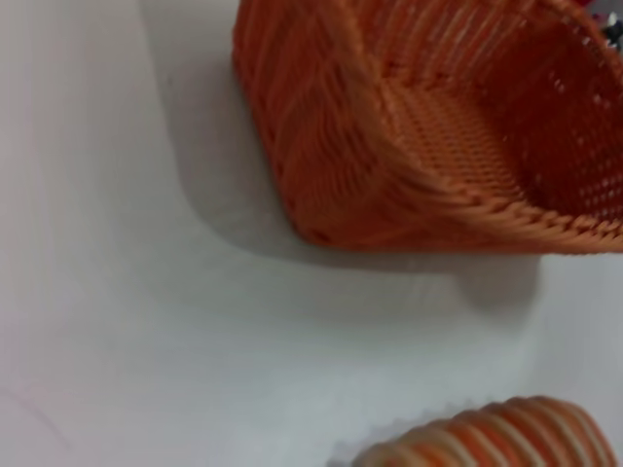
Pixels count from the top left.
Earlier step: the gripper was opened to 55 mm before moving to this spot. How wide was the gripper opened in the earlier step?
The gripper was opened to 55 mm.
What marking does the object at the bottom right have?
Orange and pale stripes
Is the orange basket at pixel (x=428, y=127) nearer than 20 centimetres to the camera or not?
No
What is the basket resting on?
A white surface
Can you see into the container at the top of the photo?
Yes, its inside is visible.
